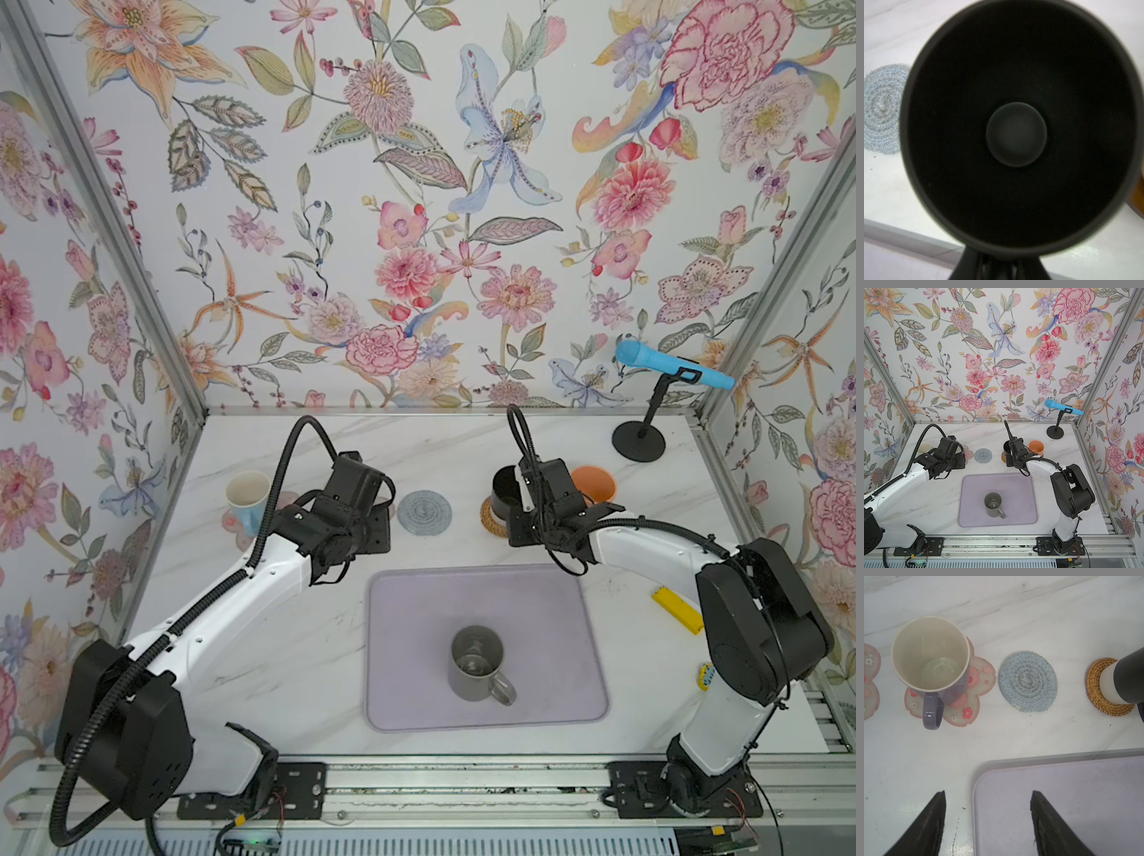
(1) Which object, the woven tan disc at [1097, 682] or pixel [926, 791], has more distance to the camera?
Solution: woven tan disc at [1097, 682]
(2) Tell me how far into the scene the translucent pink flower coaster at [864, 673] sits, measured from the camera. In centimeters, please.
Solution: 22.8
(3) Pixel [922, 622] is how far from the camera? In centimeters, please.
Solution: 17.6
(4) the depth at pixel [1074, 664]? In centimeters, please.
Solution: 31.4
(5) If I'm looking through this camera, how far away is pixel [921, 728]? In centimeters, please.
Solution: 23.5
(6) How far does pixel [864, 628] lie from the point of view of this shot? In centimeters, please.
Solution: 23.9
